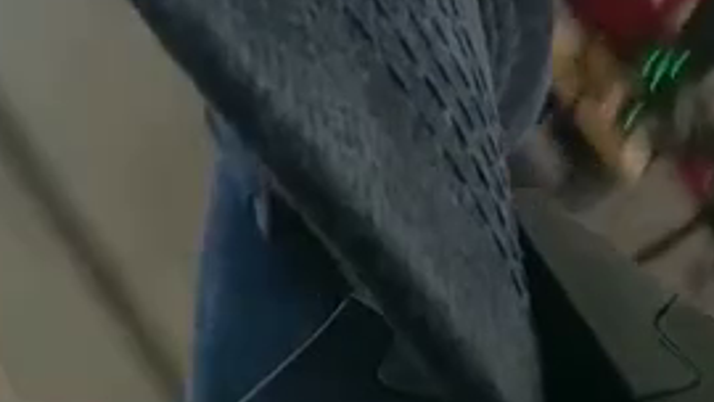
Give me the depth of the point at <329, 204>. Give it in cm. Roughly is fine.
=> 7 cm
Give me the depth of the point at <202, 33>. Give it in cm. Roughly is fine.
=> 7 cm
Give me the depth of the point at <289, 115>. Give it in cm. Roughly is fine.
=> 7 cm
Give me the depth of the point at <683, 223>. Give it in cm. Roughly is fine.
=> 332 cm
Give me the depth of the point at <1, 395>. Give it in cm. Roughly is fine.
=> 58 cm
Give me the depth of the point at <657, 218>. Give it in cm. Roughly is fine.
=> 334 cm
